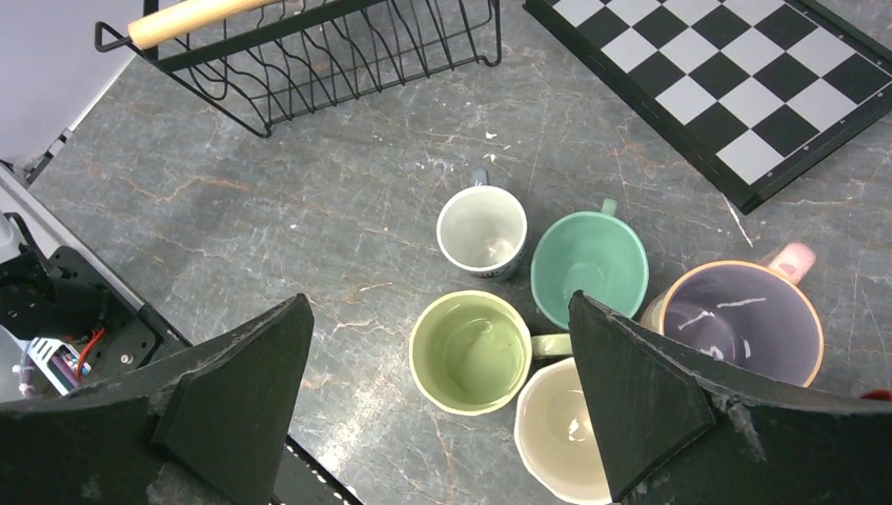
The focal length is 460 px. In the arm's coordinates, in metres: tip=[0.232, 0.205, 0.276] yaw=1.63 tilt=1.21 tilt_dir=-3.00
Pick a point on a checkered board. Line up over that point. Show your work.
Checkered board: pixel (753, 78)
Going straight down, the gripper lands at: (508, 365)
Offset right in the image ≈ 0.221 m
Offset up in the image ≈ 0.229 m
Image right, in the arm's axes = (cos(yaw), sin(yaw)) = (cos(1.63), sin(1.63)) = (-0.059, 0.998)
Image up, in the arm's axes = (-sin(yaw), cos(yaw)) = (-0.998, -0.059)
Move = offset right × image right + offset up × image up = 0.221 × (-0.059, 0.998) + 0.229 × (-0.998, -0.059) = (-0.242, 0.207) m
Goal = tip + move = (0.232, 0.205) + (-0.242, 0.207) = (-0.010, 0.412) m
Length of the move = √((-0.242)² + 0.207²) = 0.318 m
Lined up already (within 0.02 m)? 0.318 ≥ 0.02, so no
